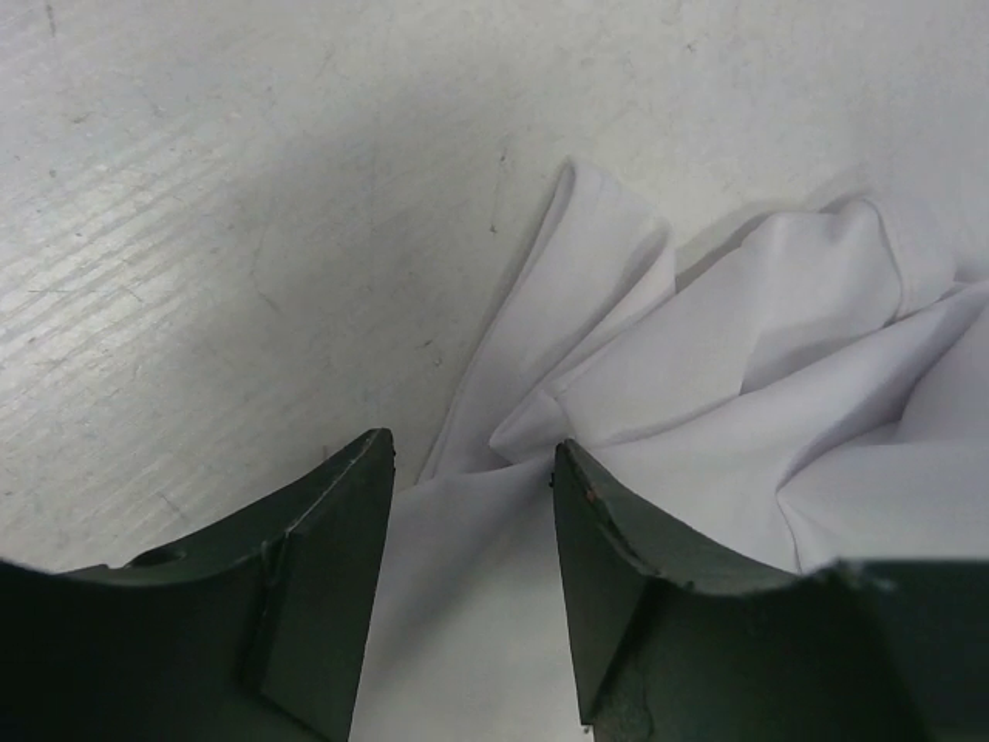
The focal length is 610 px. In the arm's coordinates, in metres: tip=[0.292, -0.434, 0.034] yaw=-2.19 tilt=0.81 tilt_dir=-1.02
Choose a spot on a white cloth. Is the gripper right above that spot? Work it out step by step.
White cloth: pixel (795, 402)
Going straight down, the gripper lands at: (466, 444)
Offset right in the image ≈ 0.094 m
Offset up in the image ≈ 0.007 m
Image right, in the arm's axes = (cos(yaw), sin(yaw)) = (cos(-2.19), sin(-2.19)) = (-0.580, -0.814)
Image up, in the arm's axes = (-sin(yaw), cos(yaw)) = (0.814, -0.580)
Move = offset right · image right + offset up · image up = 0.094 · (-0.580, -0.814) + 0.007 · (0.814, -0.580) = (-0.049, -0.081) m
Target = tip + move = (0.292, -0.434) + (-0.049, -0.081) = (0.243, -0.515) m
Distance to move = √((-0.049)² + (-0.081)²) = 0.095 m
Lined up (within 0.02 m)? 0.095 ≥ 0.02, so no
